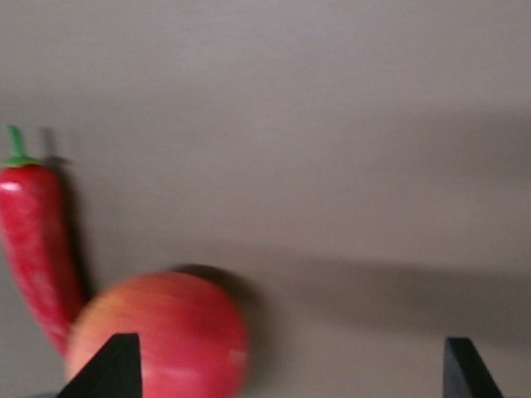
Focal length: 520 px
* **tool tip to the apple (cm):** 8.2
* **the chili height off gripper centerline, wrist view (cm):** up by 0.6
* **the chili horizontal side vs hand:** left
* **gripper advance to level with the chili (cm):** 10.5
